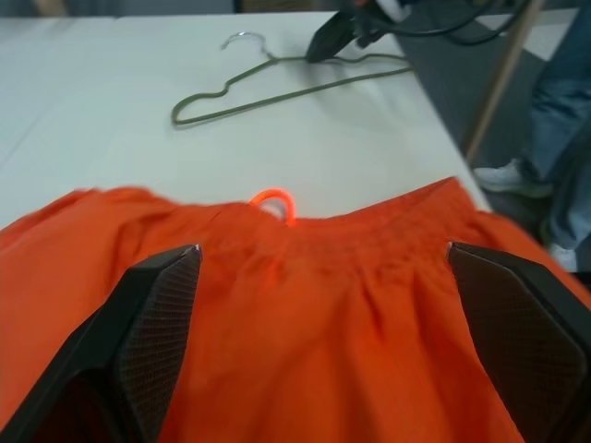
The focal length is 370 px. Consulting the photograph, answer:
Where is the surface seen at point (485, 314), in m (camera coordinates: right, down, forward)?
(0.044, 0.022, 0.085)

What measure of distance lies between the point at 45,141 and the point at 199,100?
0.469ft

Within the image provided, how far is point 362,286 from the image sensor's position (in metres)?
0.201

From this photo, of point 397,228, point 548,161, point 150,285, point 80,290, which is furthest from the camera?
point 548,161

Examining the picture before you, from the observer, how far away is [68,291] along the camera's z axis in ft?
0.513

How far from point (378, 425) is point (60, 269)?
0.154 m

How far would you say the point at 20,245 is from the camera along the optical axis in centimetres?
17.8

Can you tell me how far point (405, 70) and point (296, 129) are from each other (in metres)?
0.160

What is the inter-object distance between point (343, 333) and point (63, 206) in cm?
17.4

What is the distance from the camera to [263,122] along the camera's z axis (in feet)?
1.102

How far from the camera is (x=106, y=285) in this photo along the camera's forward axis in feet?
0.536

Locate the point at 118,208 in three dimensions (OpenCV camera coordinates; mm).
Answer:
(-91, -7, 186)

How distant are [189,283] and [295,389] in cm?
8.8

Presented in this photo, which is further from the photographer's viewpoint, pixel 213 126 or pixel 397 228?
pixel 213 126

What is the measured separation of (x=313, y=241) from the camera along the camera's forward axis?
0.227m

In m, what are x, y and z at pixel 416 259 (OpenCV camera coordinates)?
(0.068, 0.021, 0.206)

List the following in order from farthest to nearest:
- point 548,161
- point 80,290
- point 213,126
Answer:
point 548,161 > point 213,126 > point 80,290

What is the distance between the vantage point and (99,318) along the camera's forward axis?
2.55 inches

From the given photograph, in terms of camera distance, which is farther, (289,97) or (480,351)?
(289,97)

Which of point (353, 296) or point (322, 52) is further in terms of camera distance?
point (322, 52)

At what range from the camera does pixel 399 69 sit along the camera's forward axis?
399mm

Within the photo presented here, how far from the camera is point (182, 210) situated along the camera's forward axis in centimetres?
21.9

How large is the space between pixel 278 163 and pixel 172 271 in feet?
0.727
